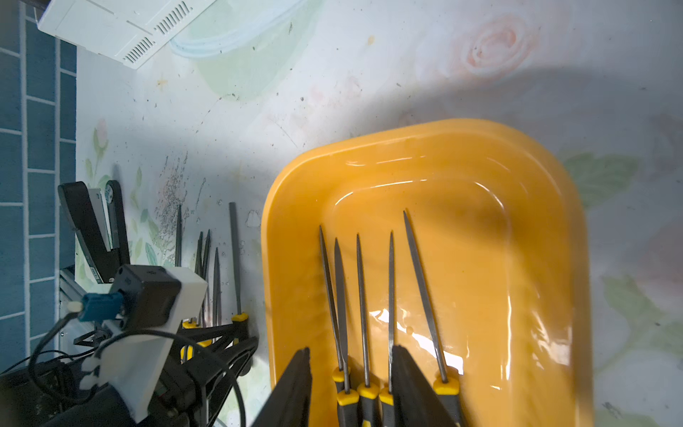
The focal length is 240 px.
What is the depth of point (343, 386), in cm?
20.1
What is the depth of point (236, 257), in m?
0.28
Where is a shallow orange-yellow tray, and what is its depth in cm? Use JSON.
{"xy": [485, 190], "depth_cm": 15.7}
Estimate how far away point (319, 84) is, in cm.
21.4
